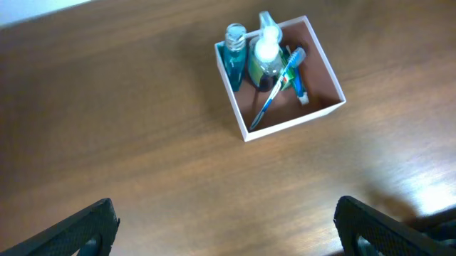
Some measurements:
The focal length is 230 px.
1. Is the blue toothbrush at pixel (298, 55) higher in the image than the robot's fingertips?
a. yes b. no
a
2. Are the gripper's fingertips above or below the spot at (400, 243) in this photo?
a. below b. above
b
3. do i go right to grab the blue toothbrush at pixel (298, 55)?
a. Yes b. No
a
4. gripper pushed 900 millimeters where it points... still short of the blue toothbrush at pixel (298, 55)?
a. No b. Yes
a
